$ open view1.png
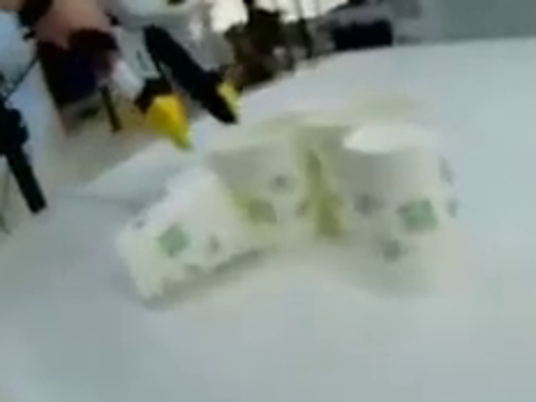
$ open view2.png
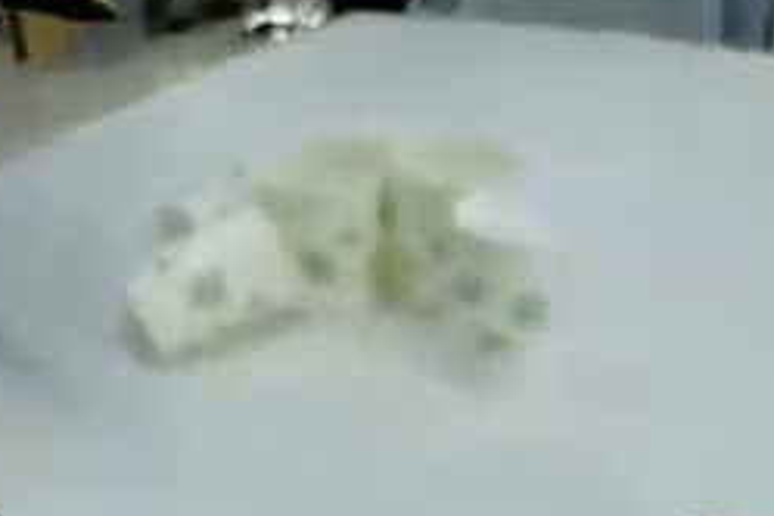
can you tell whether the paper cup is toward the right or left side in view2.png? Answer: left
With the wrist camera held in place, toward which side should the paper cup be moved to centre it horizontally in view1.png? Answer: left
